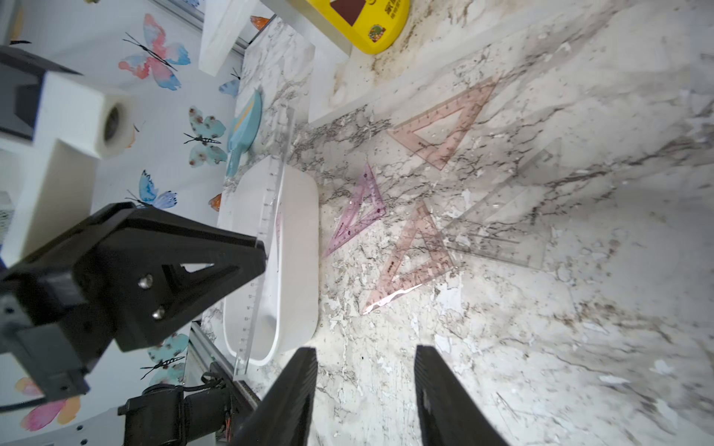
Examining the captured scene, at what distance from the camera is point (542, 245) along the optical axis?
0.172 metres

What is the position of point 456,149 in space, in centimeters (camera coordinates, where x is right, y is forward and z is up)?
(8.8, 22.4, 6.0)

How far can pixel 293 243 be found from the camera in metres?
0.298

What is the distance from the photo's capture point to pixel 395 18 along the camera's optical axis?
25.0 cm

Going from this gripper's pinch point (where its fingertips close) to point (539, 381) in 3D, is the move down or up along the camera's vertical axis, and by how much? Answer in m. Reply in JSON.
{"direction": "down", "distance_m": 0.047}

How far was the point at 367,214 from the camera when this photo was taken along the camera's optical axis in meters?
0.287

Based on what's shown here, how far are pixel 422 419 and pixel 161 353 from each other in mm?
790

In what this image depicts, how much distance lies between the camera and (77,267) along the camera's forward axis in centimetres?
10.1

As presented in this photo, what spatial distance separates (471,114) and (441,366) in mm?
203

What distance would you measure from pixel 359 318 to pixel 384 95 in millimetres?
241

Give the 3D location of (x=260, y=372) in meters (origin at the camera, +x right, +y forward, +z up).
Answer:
(-0.159, 0.403, -0.228)

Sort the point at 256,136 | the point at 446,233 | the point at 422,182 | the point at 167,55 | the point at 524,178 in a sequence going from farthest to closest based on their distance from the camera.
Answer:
the point at 167,55
the point at 256,136
the point at 422,182
the point at 446,233
the point at 524,178

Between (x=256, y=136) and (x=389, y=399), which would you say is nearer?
(x=389, y=399)

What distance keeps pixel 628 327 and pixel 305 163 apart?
0.376 meters

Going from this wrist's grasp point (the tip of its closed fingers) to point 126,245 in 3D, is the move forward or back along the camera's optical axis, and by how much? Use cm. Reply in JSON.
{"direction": "forward", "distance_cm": 1.9}

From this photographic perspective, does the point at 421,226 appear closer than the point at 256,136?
Yes

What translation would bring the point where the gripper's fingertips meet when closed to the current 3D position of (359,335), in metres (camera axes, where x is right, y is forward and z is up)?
(0.001, 0.176, -0.064)

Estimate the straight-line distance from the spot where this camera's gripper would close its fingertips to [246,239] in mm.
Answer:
104

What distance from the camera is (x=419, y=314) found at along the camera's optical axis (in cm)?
22.7

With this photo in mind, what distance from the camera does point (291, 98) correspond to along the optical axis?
0.456 metres

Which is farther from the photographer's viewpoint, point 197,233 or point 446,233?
point 446,233

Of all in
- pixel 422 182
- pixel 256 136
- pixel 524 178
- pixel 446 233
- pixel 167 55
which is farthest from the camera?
pixel 167 55

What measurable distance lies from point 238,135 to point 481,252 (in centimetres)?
55.7

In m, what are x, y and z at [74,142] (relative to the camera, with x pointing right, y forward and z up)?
(-0.124, 0.108, 0.032)

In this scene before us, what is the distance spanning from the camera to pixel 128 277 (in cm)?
11.8

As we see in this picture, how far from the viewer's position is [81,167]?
0.122 meters

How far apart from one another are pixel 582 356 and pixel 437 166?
0.162m
